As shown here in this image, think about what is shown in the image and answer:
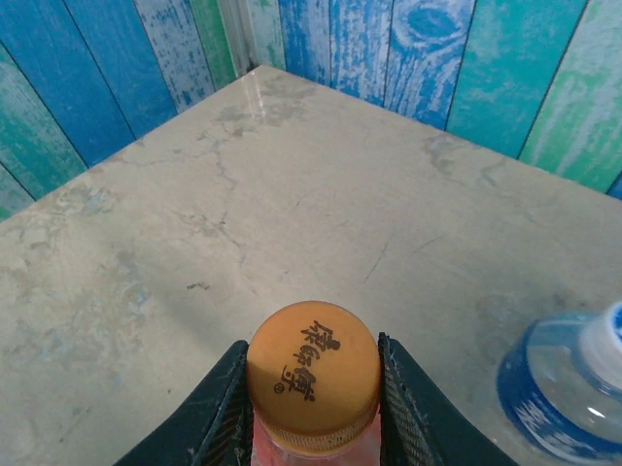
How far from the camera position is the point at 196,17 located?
1.872 feet

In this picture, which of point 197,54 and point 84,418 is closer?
point 84,418

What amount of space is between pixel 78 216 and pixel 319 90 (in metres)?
0.358

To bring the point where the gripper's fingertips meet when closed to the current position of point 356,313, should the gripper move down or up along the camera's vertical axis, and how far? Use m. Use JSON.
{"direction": "down", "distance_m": 0.038}

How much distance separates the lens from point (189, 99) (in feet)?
2.062

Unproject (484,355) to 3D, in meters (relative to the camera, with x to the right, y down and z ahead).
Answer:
(0.135, 0.097, 0.294)

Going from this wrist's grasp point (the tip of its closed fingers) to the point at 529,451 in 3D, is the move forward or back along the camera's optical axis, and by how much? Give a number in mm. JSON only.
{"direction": "forward", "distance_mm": 155}

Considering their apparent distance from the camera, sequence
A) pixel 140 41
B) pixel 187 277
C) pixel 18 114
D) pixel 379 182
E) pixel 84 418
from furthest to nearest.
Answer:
pixel 140 41 > pixel 18 114 > pixel 379 182 > pixel 187 277 > pixel 84 418

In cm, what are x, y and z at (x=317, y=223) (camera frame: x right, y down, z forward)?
(0.6, -0.7, 39.4)

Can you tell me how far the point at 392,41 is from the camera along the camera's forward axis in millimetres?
465

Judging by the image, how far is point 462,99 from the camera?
0.450 m

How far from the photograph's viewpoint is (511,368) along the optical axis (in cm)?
19.2

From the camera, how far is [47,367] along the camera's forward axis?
320 mm

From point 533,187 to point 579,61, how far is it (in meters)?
0.123

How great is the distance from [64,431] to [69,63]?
0.423 m

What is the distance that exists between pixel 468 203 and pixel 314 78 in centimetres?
33.0

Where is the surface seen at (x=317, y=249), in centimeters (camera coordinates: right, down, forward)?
(0.6, 1.8, 37.3)

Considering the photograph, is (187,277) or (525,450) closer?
(525,450)

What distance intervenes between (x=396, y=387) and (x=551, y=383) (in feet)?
0.439

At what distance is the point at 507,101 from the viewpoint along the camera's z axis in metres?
0.415

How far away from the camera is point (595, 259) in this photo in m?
0.338

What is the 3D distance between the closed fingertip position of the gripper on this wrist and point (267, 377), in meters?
0.020

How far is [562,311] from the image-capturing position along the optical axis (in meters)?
0.311

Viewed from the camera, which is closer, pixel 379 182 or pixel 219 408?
pixel 219 408

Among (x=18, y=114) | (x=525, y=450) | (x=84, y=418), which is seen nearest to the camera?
(x=525, y=450)

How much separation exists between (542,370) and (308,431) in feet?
0.478

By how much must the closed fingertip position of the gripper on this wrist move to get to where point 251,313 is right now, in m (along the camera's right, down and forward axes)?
(-0.054, 0.040, 0.240)
